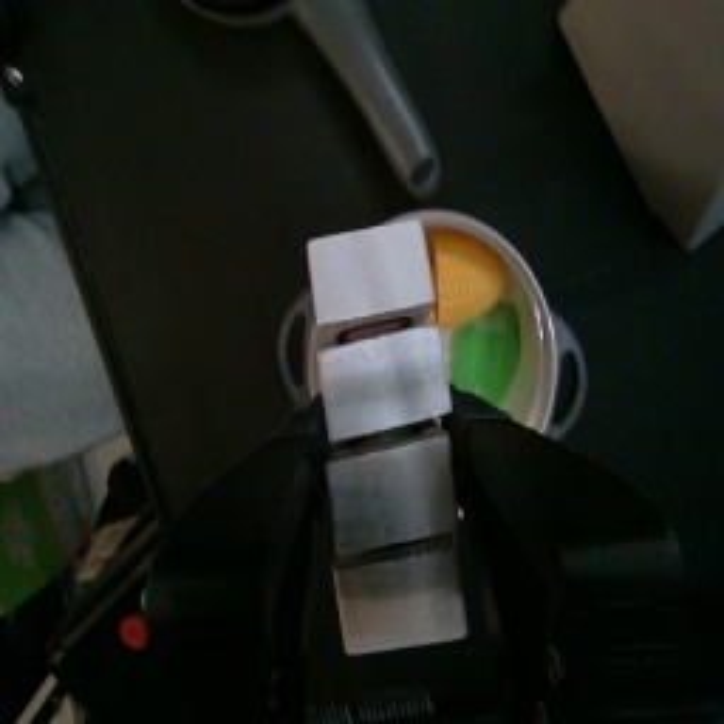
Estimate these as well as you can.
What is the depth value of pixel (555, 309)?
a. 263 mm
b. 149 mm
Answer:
a. 263 mm
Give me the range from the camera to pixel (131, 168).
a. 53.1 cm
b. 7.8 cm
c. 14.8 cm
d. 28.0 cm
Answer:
d. 28.0 cm
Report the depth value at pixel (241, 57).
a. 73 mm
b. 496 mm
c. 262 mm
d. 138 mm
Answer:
c. 262 mm
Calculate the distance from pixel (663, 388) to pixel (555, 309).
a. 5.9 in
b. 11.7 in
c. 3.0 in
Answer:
c. 3.0 in
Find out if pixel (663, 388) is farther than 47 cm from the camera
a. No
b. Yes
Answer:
a. No
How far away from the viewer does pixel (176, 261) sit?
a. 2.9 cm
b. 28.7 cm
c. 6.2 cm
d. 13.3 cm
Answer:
b. 28.7 cm
